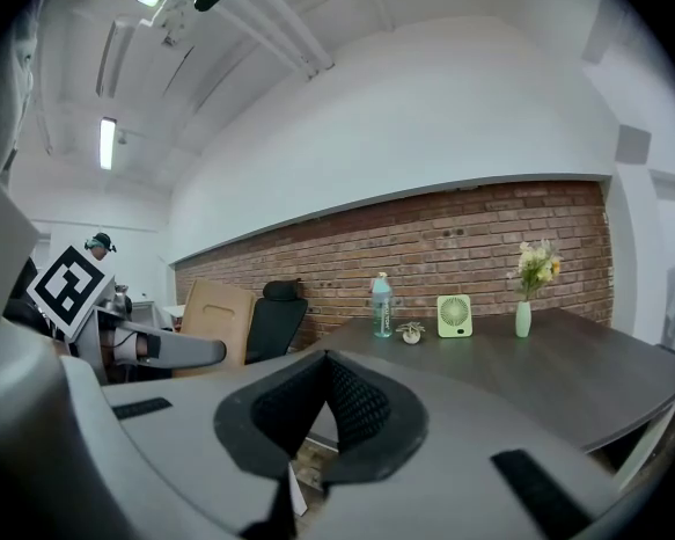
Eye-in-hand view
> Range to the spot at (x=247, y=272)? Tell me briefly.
1.553 metres from the camera.
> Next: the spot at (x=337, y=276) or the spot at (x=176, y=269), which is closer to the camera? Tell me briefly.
Should be the spot at (x=337, y=276).
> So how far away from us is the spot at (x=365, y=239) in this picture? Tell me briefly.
Close to 1.038 metres.
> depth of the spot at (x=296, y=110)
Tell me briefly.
I'd say 1.111 metres.
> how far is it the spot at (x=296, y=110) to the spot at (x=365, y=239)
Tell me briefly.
approx 1.231 metres
